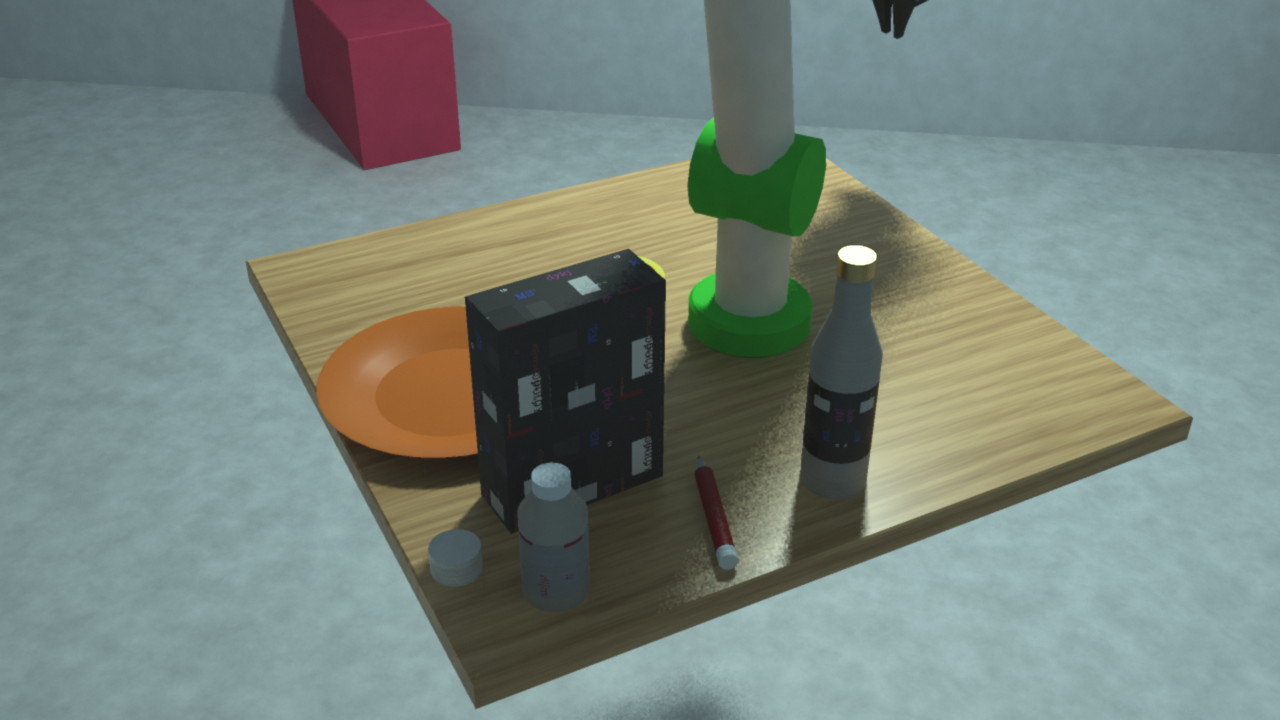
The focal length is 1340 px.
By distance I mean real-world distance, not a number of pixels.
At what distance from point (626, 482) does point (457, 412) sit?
0.645 ft

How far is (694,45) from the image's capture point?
12.192ft

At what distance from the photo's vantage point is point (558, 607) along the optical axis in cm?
107.1

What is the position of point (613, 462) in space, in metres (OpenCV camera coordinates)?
(-0.023, 0.089, 1.170)

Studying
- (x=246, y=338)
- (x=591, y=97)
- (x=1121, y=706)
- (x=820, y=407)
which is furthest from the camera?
(x=591, y=97)

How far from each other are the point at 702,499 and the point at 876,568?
122.3cm

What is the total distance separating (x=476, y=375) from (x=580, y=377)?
8.6cm

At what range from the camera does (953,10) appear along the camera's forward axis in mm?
3564

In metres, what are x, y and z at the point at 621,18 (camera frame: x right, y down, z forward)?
(-0.051, -0.940, 3.701)

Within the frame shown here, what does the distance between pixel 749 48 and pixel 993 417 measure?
42.4 centimetres

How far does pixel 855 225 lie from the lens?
1.601 m

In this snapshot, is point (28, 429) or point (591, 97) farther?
point (591, 97)

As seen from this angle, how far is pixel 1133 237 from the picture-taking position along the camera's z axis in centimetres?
327.9

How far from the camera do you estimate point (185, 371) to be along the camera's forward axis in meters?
2.798

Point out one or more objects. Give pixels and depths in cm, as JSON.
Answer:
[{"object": "cylinder", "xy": [455, 557], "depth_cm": 109.0}]

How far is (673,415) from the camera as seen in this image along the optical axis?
1.289m

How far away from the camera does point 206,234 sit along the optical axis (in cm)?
327.8

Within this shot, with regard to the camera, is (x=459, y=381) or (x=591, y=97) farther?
(x=591, y=97)
